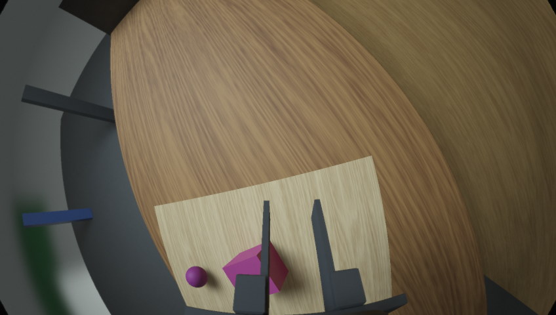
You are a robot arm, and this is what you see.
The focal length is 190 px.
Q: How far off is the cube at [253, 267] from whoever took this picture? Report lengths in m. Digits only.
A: 0.211
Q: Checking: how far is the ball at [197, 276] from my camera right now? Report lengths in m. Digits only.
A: 0.258
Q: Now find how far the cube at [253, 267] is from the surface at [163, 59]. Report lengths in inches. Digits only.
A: 17.7
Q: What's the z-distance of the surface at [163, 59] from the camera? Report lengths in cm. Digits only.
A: 35.2
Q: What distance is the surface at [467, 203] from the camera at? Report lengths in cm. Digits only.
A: 41.3
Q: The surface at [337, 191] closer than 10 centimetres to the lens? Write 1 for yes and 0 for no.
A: 0
